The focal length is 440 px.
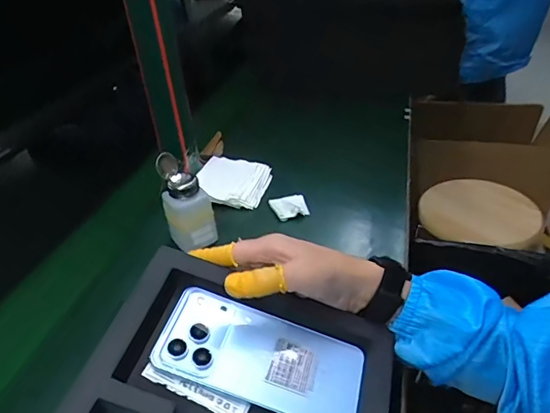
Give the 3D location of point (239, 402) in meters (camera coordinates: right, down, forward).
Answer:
(-0.027, 0.147, 0.335)

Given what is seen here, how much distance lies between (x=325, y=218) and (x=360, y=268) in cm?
28.3

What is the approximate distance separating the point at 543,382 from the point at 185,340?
0.27m

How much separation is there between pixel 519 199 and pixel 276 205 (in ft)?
2.41

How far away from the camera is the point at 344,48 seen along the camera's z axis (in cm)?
115.0

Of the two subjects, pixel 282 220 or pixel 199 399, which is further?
pixel 282 220

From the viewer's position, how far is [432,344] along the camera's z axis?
36.3 cm

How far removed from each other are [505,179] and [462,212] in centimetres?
43.0

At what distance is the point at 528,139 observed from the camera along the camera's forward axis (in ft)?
4.74

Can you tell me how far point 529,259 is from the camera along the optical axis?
73.6 centimetres

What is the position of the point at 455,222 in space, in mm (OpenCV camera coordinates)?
(441, 40, 1066)

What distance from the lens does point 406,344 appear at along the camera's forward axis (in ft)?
1.22

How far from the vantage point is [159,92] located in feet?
2.08

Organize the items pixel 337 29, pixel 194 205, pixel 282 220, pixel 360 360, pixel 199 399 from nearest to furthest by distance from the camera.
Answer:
pixel 199 399, pixel 360 360, pixel 194 205, pixel 282 220, pixel 337 29

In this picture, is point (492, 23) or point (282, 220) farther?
point (492, 23)

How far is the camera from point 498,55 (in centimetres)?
128.7

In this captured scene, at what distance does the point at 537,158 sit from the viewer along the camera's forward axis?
4.344 ft

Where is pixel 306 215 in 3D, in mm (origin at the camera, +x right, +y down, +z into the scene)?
(47, 14, 650)

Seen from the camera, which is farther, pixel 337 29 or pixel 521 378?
pixel 337 29

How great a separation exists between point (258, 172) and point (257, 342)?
1.304ft

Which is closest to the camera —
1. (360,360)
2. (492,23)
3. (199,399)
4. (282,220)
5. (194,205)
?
(199,399)

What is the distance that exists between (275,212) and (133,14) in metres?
0.32

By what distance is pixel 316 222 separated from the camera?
2.097ft
